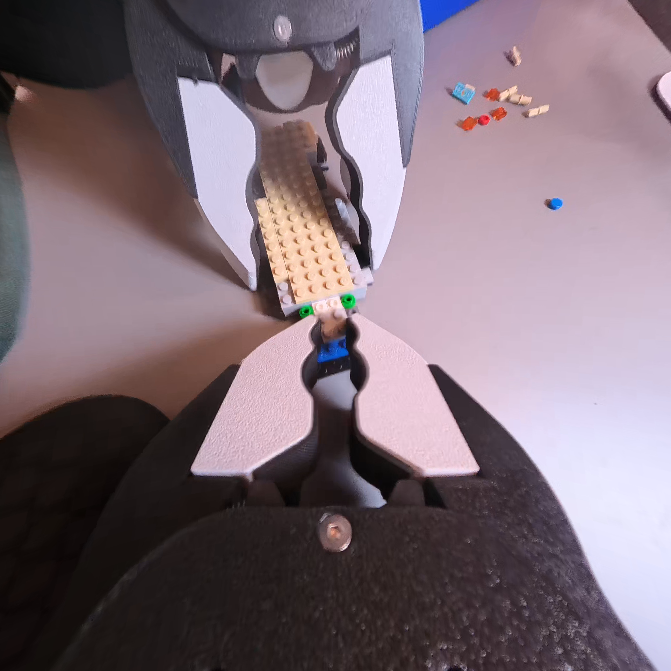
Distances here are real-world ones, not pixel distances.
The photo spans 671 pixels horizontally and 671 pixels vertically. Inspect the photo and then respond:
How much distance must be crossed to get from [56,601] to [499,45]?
1.514 feet

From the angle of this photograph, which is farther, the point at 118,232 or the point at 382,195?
the point at 118,232

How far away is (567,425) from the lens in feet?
0.489

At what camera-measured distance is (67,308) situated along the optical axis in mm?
166

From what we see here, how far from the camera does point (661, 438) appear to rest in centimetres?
14.7

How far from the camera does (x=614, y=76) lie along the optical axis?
9.41 inches

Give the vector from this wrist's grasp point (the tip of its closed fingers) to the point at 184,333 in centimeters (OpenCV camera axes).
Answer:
(-8.7, 0.7, 1.8)

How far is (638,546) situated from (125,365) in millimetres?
272

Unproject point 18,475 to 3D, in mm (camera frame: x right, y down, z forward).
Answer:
(-136, 60, 121)

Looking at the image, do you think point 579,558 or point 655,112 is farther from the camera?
point 655,112

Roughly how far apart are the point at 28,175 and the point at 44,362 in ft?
0.473

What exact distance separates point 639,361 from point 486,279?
0.095 meters

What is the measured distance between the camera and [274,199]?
0.547ft

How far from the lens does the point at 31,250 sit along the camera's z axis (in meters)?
0.178

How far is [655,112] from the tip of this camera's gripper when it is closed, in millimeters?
319

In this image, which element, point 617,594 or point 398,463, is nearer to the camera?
point 398,463

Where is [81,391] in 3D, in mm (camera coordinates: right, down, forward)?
(-137, 30, 151)

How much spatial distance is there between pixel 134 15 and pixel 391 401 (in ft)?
0.482

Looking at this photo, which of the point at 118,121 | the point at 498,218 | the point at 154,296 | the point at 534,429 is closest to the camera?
the point at 534,429

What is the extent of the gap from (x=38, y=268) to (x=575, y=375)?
325 millimetres

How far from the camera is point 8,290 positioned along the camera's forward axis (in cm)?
16.2

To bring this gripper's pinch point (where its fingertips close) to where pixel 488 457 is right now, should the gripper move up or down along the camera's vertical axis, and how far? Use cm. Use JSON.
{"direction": "down", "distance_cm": 3.7}

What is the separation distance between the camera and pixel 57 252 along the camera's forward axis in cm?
17.8

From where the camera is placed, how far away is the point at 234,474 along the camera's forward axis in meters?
0.063

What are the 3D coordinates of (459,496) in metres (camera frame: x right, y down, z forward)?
(0.026, 0.034, 0.059)

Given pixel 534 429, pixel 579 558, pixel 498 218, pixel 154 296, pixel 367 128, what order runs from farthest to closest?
pixel 498 218
pixel 154 296
pixel 534 429
pixel 367 128
pixel 579 558

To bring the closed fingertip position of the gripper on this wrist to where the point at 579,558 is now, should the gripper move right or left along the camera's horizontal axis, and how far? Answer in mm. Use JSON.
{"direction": "right", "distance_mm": 43}
